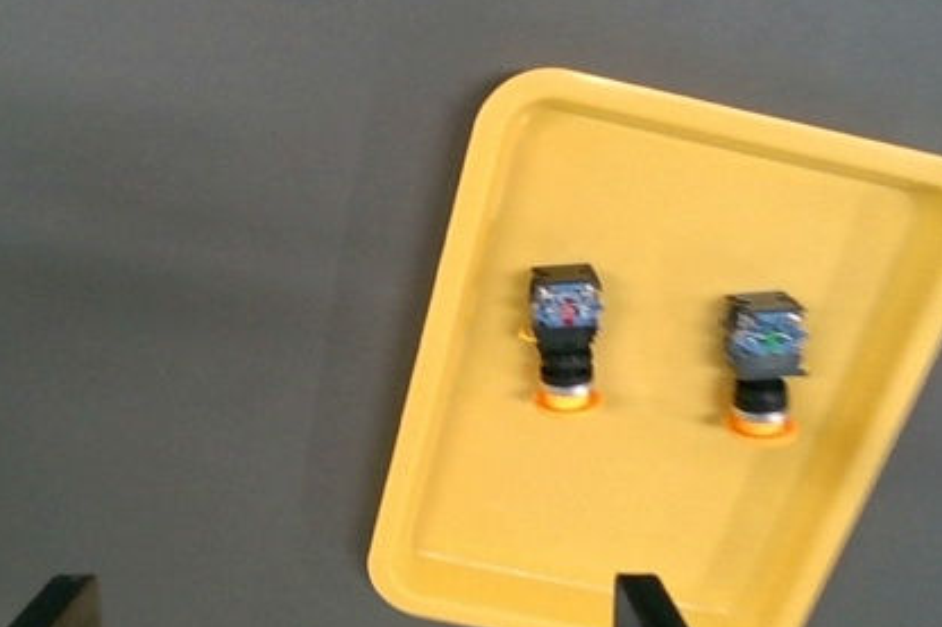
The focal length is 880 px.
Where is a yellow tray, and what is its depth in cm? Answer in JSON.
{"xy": [696, 202], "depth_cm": 46.2}
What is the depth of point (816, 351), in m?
0.49
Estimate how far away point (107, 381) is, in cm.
51.8
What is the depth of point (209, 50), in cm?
44.7
